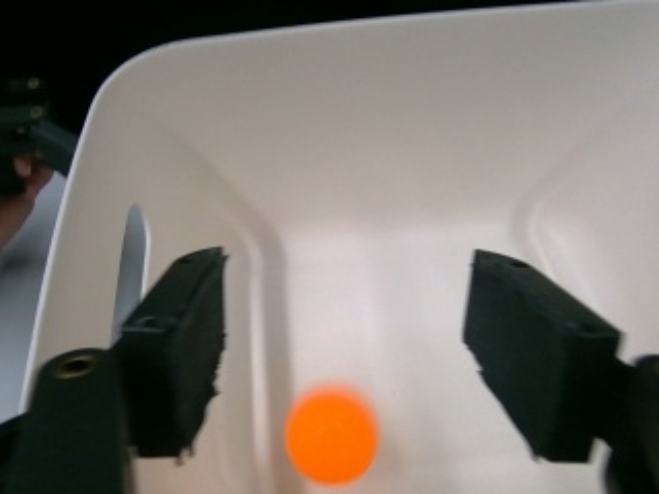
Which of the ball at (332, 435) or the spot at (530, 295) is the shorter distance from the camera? the spot at (530, 295)
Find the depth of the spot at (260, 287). 28.0 centimetres
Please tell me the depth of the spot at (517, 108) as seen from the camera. 24.1 centimetres
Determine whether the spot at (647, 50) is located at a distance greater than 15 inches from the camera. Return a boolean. false
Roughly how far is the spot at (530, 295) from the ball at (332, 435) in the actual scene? 16.3 centimetres
